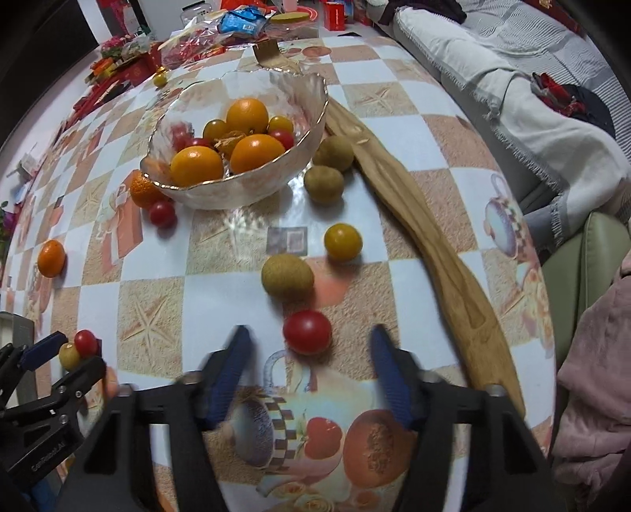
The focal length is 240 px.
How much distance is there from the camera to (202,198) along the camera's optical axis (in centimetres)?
11.4

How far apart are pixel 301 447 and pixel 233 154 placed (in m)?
0.174

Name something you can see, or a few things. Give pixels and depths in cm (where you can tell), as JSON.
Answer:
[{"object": "glass bowl", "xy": [316, 114]}, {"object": "brown round fruit", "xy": [286, 277], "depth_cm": 11.4}, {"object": "yellow tomato", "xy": [342, 241], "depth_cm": 12.2}, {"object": "long wooden tray", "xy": [434, 252], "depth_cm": 12.3}, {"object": "red tomato", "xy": [307, 332], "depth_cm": 11.0}]

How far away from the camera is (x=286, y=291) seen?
11.7 cm

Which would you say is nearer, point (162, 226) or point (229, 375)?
point (229, 375)

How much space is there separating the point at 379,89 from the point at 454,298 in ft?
0.683

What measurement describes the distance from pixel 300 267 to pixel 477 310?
0.331ft

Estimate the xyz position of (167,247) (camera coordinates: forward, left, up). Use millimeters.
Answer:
(147, 98, 14)

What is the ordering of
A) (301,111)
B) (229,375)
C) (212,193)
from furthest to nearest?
(301,111), (212,193), (229,375)

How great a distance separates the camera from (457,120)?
16.3 cm

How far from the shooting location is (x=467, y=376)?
109mm

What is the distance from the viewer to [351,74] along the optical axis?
20.2 cm

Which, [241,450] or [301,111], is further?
[301,111]

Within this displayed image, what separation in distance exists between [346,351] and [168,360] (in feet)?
0.348

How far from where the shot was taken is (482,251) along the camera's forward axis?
126 millimetres

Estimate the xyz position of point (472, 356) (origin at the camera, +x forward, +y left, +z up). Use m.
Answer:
(0.103, -0.088, -0.047)

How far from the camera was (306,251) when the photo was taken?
0.461ft

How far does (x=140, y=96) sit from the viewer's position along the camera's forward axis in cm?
24.2
